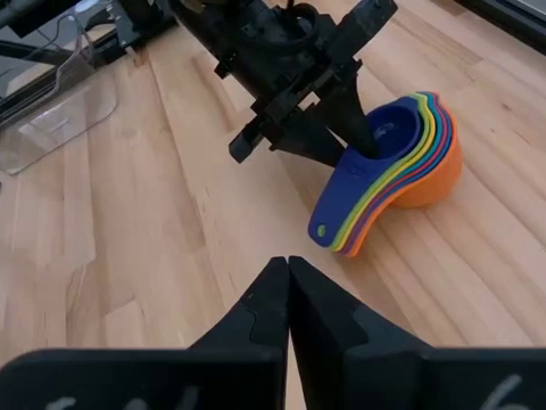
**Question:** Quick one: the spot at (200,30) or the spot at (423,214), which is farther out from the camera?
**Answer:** The spot at (423,214)

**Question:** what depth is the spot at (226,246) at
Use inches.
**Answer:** Roughly 15.1 in

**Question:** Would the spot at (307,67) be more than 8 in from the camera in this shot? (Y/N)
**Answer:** Y

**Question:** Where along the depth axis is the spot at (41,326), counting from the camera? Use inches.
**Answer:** Roughly 16.2 in

